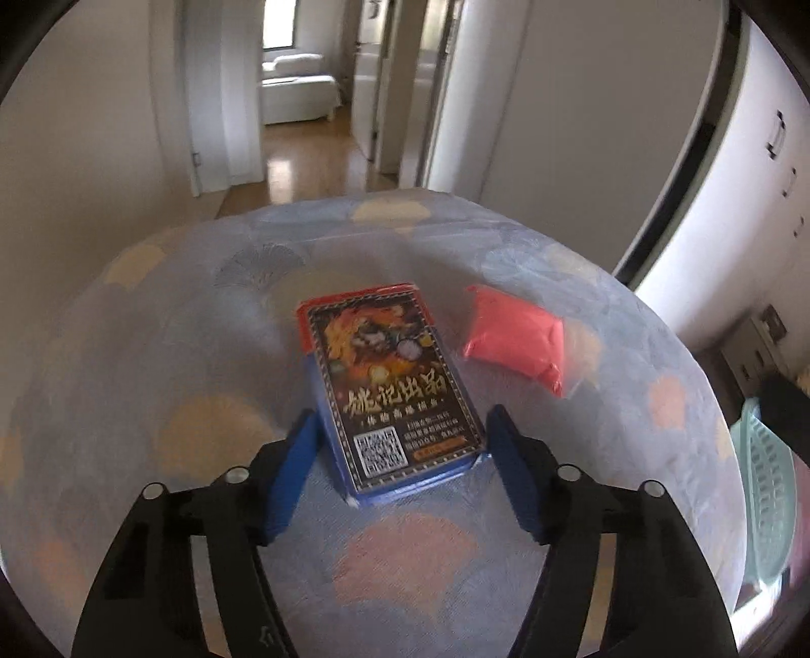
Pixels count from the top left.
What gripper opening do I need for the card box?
About 5.2 centimeters.
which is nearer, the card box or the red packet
The card box.
